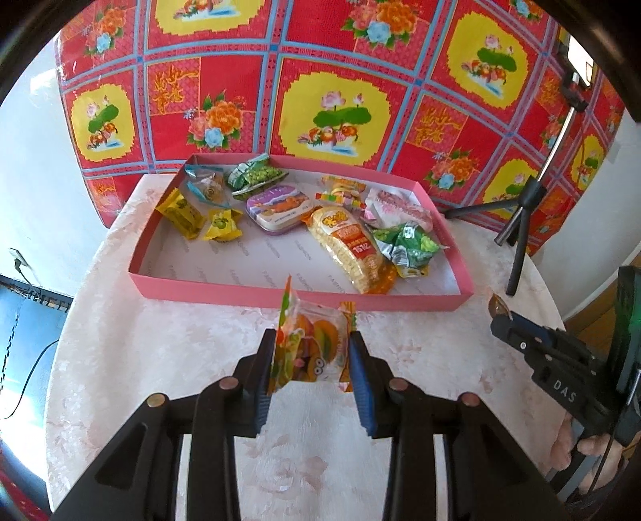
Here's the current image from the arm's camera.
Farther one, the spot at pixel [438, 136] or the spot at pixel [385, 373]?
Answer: spot at pixel [438, 136]
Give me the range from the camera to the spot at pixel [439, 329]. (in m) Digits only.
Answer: 0.195
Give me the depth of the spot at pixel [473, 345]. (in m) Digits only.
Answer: 0.191
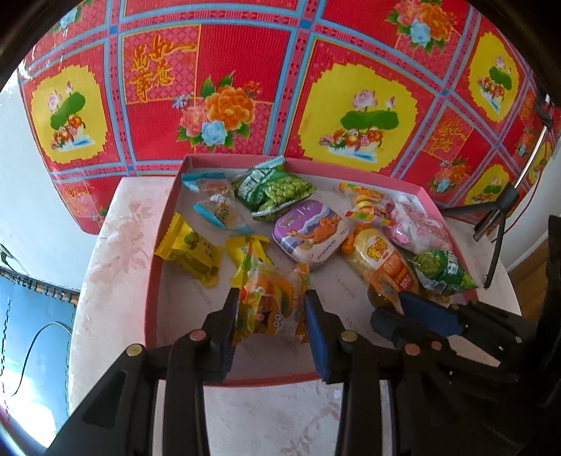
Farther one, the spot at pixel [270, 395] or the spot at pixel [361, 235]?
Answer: spot at pixel [361, 235]
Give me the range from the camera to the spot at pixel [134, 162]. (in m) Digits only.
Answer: 0.177
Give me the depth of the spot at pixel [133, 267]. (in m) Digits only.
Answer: 0.132
